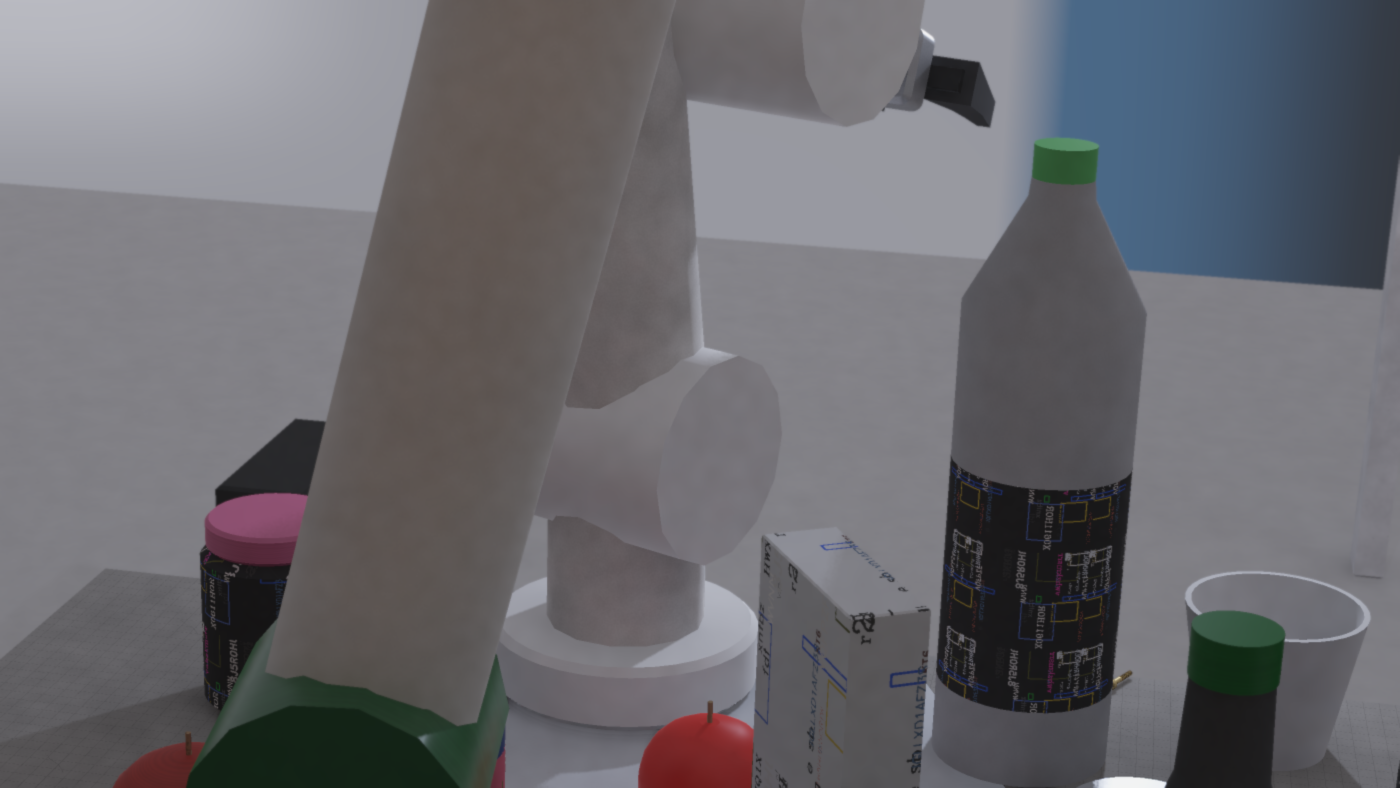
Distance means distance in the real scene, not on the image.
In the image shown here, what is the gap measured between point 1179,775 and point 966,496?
0.365 metres

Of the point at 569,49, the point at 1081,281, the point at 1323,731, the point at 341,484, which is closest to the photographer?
the point at 569,49

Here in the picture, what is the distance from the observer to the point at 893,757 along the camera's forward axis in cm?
93.6

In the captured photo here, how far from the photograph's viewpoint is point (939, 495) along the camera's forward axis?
4.037 m

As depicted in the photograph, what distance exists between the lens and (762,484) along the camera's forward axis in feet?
4.068

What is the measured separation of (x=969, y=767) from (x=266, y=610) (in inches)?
14.03

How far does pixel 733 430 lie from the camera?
3.958 ft

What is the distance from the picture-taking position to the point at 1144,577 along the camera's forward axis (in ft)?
12.181

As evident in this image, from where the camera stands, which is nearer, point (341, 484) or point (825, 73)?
point (341, 484)

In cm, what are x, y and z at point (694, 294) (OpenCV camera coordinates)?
(-0.3, -5.0, 118.9)

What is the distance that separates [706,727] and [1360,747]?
1.195ft

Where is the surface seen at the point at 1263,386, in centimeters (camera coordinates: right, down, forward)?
(110.9, -1.5, 469.1)

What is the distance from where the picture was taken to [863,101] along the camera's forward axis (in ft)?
3.721

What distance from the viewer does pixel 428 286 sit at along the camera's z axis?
776 mm

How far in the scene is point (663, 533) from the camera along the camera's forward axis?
1174mm

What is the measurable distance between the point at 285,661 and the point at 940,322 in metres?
4.279

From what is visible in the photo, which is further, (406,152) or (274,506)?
(274,506)

